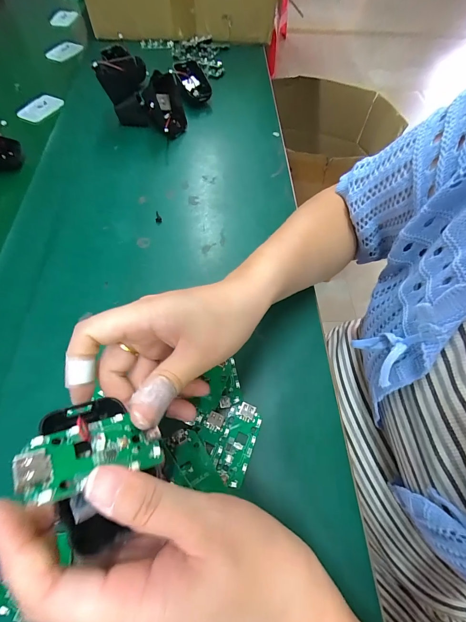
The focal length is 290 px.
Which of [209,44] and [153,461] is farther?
[209,44]

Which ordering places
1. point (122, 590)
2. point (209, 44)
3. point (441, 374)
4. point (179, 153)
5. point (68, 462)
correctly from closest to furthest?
point (122, 590) < point (68, 462) < point (441, 374) < point (179, 153) < point (209, 44)

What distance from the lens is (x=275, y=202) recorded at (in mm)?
383

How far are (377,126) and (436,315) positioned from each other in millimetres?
1026

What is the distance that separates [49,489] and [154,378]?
66 mm

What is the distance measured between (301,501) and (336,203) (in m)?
0.267

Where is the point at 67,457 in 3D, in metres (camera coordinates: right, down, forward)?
(-0.077, 0.068, 0.135)

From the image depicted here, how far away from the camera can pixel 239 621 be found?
0.111 metres

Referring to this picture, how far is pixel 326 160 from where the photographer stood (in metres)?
0.725

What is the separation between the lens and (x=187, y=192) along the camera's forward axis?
1.239 feet

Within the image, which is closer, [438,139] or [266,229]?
[438,139]

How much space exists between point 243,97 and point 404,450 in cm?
56.4

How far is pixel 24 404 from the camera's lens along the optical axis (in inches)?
9.53

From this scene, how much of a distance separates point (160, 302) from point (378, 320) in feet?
0.642

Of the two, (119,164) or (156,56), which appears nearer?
(119,164)

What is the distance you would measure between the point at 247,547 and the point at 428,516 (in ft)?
0.485

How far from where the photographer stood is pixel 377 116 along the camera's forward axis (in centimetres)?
91.5

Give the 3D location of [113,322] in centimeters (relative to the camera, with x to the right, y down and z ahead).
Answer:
(-6.8, 0.6, 16.4)

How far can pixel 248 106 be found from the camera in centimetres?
49.0

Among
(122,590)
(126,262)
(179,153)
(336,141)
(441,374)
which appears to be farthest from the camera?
(336,141)

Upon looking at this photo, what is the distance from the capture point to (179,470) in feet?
0.710

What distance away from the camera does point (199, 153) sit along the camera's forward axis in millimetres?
419

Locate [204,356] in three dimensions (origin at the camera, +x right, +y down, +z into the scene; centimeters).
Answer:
(-1.7, 2.7, 17.2)
